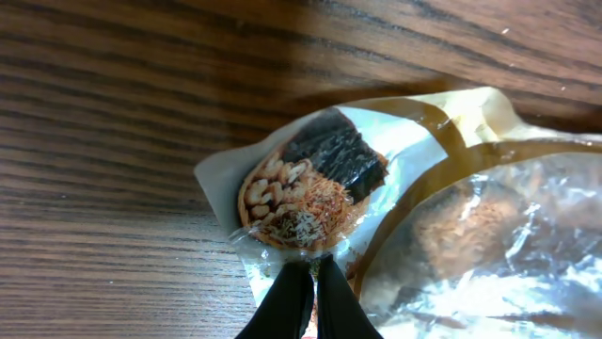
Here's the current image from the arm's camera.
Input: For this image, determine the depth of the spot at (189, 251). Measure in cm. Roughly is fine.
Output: 9
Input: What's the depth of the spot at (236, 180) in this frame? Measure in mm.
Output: 73
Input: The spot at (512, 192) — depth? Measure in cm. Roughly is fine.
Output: 8
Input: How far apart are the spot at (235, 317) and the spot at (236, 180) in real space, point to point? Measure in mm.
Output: 59
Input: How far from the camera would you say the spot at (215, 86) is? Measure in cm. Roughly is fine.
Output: 6
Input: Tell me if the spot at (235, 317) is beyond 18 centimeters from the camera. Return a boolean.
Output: False
